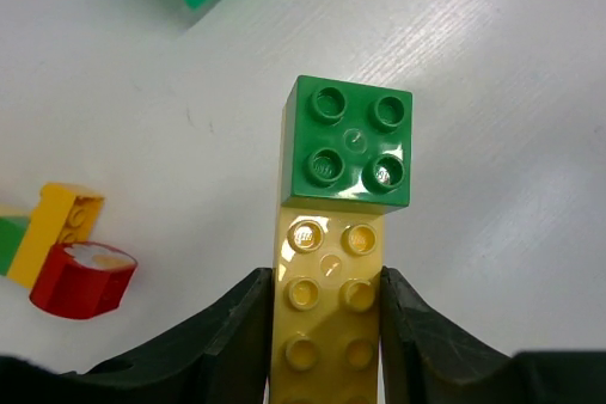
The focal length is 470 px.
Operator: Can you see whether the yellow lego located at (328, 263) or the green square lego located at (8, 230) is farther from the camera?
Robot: green square lego
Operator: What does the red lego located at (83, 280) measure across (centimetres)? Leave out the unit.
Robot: 5.0
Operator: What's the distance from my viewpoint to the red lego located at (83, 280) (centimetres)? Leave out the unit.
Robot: 26.3
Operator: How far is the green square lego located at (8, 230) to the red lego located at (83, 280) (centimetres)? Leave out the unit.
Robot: 5.9
